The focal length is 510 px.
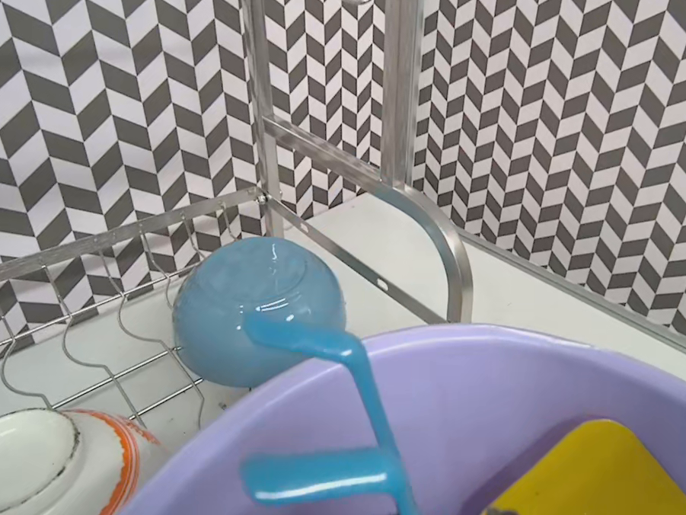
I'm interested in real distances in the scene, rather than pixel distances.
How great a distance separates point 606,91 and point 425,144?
0.258 metres

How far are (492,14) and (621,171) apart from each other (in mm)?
209

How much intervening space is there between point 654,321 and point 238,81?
0.479 metres

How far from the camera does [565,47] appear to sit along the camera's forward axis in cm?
47.8

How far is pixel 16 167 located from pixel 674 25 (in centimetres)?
53.6

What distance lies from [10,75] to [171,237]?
180mm

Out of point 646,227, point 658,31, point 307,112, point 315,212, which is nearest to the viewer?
point 658,31

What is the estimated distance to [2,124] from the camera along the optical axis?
39.7cm

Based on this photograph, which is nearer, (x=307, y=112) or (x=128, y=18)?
(x=128, y=18)

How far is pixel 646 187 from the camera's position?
0.463 meters

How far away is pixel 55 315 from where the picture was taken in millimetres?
469

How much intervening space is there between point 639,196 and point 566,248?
0.104 m

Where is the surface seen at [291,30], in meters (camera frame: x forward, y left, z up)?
(0.522, 0.046, 0.215)

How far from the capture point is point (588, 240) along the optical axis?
1.742 ft

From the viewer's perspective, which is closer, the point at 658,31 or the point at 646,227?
the point at 658,31

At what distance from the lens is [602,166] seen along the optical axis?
1.609 ft

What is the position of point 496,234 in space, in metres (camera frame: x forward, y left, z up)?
(0.633, -0.201, 0.027)

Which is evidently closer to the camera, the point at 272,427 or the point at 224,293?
the point at 272,427

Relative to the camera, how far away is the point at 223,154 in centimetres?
52.4

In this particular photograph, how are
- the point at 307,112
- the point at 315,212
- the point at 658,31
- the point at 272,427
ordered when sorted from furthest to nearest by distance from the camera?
the point at 315,212
the point at 307,112
the point at 658,31
the point at 272,427

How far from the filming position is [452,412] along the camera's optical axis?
0.648 ft

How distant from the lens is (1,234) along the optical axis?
0.423m

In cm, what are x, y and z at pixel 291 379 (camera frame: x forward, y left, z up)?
(16.7, 1.4, -3.7)
